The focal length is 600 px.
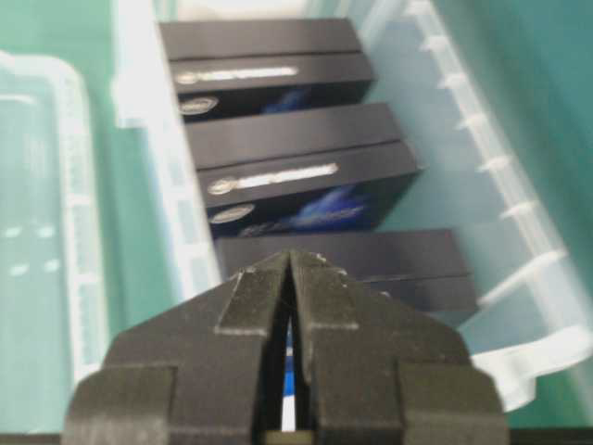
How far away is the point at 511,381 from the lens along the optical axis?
0.947ft

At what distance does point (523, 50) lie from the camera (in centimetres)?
59.2

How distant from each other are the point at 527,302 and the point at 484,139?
94mm

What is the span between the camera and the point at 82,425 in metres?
0.070

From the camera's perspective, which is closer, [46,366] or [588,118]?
[46,366]

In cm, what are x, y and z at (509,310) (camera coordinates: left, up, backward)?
(-12.1, -4.4, -33.8)

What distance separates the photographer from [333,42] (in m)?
0.411

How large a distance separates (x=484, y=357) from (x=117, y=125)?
33.2 centimetres

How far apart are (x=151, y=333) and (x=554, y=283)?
274mm

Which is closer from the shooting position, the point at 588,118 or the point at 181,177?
the point at 181,177

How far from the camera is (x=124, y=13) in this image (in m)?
0.319

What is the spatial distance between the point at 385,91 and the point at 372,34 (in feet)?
0.137

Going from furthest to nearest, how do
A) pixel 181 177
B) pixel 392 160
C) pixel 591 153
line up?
pixel 591 153 → pixel 392 160 → pixel 181 177

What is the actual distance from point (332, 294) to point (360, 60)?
0.331 m

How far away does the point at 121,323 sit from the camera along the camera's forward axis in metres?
0.404

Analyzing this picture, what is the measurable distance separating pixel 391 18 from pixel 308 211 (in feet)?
0.464

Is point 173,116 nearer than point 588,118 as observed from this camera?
Yes

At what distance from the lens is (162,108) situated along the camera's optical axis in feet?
0.980

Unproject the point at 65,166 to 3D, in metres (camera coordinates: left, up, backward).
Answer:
(0.169, 0.048, -0.447)

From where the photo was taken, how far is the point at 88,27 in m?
0.520

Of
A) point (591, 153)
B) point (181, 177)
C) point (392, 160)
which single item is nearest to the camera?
point (181, 177)

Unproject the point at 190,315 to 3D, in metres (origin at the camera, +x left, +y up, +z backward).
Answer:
(0.016, -0.013, -0.096)

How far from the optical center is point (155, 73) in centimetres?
30.7
